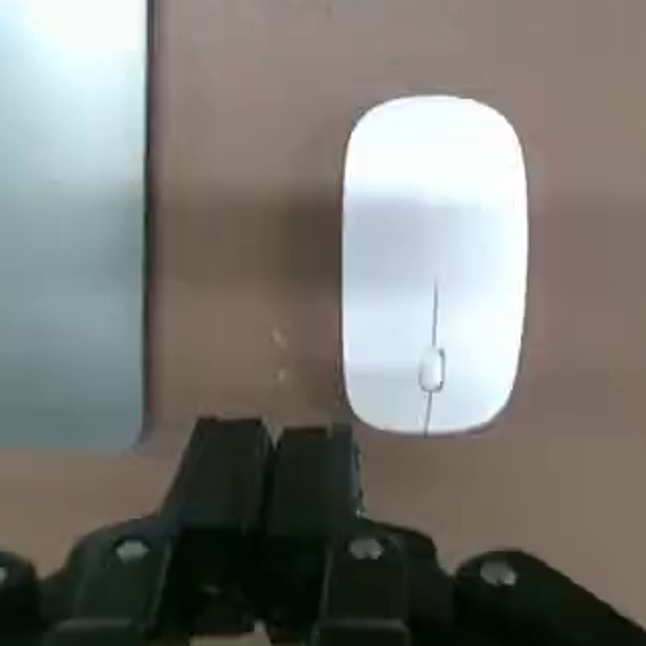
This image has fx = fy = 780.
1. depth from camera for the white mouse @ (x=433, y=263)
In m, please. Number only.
0.251
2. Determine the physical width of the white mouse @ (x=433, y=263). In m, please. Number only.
0.060
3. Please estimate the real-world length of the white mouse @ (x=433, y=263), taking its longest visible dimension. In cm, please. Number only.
11.2
